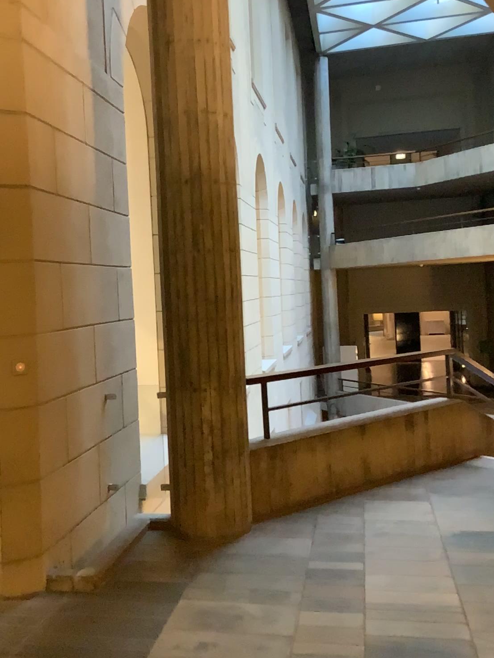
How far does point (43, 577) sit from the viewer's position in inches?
149

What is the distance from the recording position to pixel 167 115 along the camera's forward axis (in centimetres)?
429

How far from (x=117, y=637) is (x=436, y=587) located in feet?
5.19

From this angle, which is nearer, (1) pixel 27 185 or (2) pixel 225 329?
(1) pixel 27 185

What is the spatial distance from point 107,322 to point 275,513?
67.7 inches

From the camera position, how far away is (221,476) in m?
4.46

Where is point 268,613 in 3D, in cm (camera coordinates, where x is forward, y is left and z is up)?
(342, -10, -133)

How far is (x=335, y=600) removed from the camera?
3542 mm

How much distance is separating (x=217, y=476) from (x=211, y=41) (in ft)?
8.84

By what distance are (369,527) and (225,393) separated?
4.07ft

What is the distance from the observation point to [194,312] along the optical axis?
438cm

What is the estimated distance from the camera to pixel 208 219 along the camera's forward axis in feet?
14.3

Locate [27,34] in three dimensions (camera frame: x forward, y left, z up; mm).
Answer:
(3674, 1172, 1570)

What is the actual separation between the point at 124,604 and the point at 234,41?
3.42 m

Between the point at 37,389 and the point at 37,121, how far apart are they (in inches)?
57.3

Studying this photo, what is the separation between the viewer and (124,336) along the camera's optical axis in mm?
4862

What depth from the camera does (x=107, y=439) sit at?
15.3ft

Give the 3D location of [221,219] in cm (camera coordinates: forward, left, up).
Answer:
(440, 16, 69)

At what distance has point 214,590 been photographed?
369 centimetres
